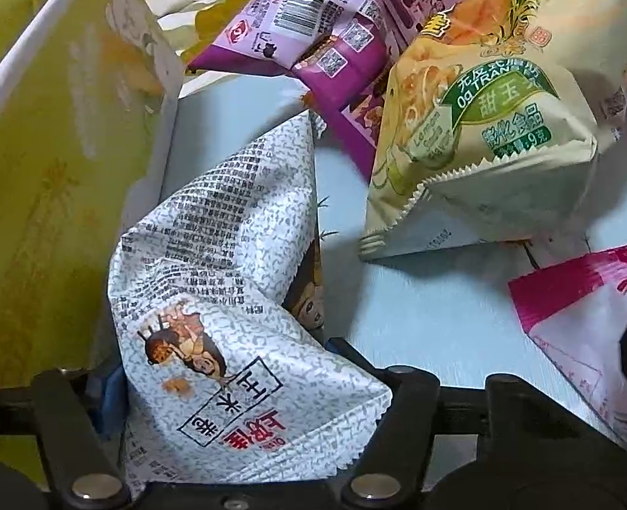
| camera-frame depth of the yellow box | 4.5 in |
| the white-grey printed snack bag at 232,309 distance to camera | 4.4 in |
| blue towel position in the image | Blue towel not found |
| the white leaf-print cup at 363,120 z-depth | White leaf-print cup not found |
